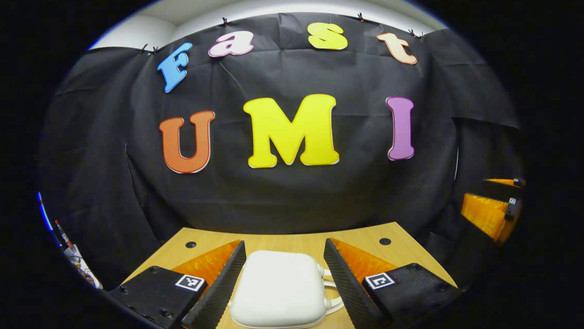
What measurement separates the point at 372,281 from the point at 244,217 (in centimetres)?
66.2

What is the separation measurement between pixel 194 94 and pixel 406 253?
1149 mm

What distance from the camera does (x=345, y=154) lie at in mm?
604

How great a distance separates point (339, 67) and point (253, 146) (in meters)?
0.51

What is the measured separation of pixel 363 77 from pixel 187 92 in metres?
0.76

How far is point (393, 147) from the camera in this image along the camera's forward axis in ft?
1.96

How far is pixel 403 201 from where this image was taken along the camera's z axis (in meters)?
0.66

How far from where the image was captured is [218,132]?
0.59 m

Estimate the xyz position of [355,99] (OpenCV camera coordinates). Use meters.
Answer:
(0.248, -0.293, 0.569)

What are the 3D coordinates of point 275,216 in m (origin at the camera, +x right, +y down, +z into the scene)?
(-0.070, 0.243, 0.649)

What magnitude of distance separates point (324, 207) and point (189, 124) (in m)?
0.70

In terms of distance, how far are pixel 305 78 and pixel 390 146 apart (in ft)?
1.50

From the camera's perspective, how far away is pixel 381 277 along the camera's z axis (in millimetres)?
61

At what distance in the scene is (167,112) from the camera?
1.859ft

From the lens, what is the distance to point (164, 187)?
2.011ft

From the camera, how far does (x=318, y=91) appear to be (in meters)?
0.56

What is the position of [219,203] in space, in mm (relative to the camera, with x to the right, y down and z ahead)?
(-309, 185, 635)

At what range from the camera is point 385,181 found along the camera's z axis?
63.1 centimetres

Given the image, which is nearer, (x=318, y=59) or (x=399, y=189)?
(x=318, y=59)
